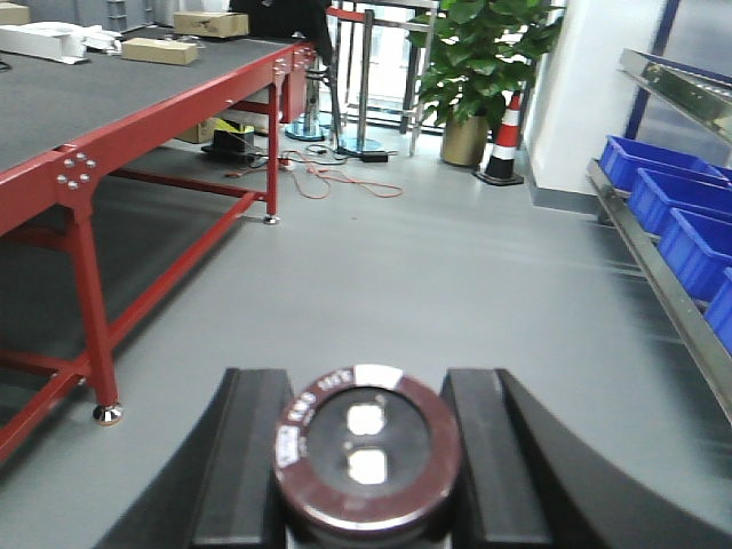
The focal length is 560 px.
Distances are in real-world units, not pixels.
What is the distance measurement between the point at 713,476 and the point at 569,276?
105.7cm

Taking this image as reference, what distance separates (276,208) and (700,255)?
1.747 meters

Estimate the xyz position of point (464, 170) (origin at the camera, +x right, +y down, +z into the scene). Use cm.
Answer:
(61.3, -53.9, 359.9)

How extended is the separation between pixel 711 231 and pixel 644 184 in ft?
1.286

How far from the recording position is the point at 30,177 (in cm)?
108.4

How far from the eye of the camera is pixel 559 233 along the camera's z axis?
285.1cm

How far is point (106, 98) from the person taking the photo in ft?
5.039

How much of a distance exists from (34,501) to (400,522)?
1.531 m

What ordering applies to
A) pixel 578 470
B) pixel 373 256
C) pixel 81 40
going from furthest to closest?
pixel 373 256 → pixel 81 40 → pixel 578 470

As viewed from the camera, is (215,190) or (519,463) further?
(215,190)

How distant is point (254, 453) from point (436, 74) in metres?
3.523

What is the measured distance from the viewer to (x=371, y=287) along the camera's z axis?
7.397 feet

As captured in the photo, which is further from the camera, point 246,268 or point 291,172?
point 291,172

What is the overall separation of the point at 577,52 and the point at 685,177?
2.758 feet

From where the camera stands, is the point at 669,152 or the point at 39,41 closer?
the point at 39,41

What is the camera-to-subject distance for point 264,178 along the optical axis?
3185mm

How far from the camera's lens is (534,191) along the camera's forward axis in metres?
3.183

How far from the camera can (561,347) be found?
200.7 centimetres

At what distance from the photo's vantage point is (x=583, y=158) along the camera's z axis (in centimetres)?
297.2

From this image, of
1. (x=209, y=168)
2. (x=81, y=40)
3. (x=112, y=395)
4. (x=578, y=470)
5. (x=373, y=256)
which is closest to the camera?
(x=578, y=470)

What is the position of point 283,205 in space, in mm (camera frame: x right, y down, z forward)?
(-436, -258, 2890)

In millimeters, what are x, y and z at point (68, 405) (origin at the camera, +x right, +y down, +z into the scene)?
(-818, 409, 1551)

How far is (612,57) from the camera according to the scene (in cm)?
274.0
